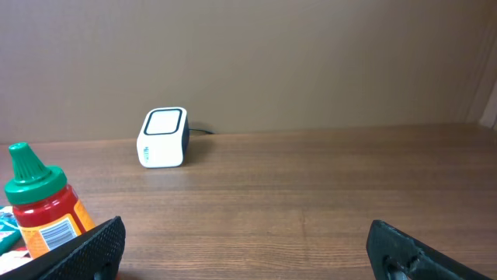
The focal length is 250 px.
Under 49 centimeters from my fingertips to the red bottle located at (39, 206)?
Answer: Yes
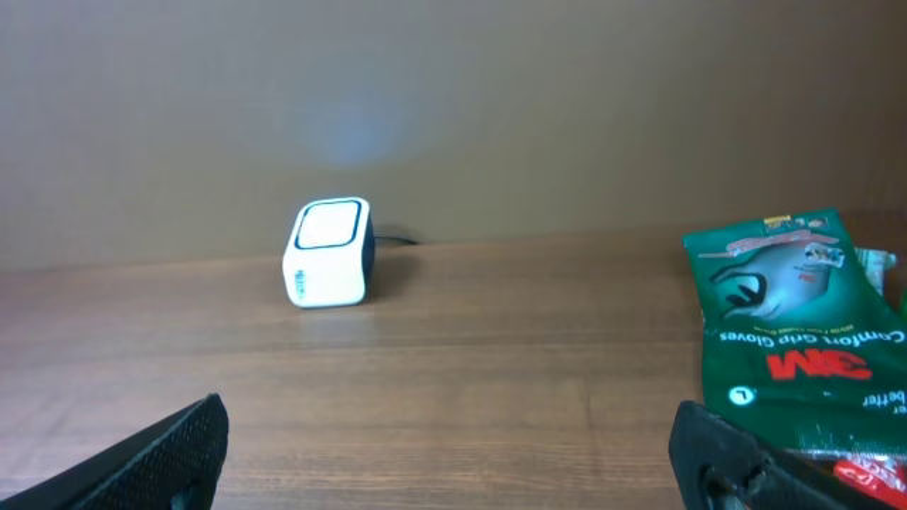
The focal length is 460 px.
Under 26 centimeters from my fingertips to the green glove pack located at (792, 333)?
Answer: No
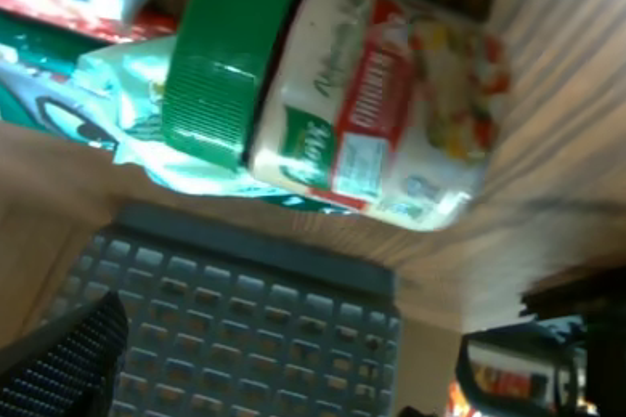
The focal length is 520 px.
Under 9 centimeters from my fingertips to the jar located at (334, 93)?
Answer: Yes
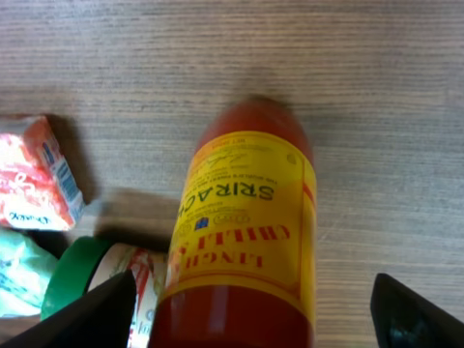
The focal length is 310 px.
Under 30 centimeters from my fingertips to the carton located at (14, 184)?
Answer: Yes
